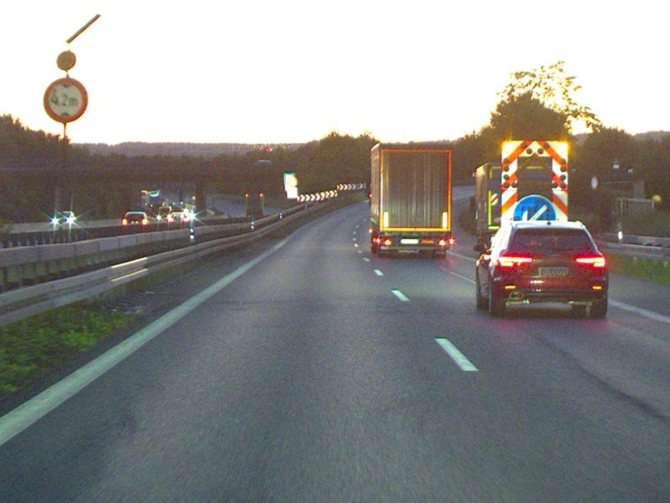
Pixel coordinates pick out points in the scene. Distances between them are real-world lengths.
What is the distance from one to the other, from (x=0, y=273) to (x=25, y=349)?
94cm

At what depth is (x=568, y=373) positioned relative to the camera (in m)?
23.9

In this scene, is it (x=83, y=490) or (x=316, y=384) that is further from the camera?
(x=316, y=384)

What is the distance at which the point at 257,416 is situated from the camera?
19.0 meters

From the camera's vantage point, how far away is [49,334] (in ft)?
91.5

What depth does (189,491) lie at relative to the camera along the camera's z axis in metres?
13.8

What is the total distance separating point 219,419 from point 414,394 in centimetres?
292

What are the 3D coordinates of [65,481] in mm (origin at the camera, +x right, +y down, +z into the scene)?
(-1560, 1319, 14281)

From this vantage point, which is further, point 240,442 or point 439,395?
point 439,395

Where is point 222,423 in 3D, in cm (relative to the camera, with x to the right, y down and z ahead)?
(-83, 126, 1815)

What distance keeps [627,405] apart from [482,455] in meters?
4.37

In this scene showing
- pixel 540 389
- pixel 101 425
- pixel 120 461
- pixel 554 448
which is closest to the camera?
pixel 120 461

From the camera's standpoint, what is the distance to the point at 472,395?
819 inches

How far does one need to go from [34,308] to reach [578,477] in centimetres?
1141

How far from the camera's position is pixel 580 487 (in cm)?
1409

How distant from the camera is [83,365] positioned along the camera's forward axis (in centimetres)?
2491

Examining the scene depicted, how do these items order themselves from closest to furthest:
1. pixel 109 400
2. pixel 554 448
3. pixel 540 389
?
pixel 554 448 → pixel 109 400 → pixel 540 389

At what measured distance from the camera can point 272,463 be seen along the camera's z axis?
15315 millimetres

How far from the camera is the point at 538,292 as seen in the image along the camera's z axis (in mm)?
35235

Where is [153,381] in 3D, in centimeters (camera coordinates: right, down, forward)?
(-166, 118, 2251)

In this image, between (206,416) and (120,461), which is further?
(206,416)

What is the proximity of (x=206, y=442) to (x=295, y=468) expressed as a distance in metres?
1.77

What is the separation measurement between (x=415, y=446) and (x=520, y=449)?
0.73 meters
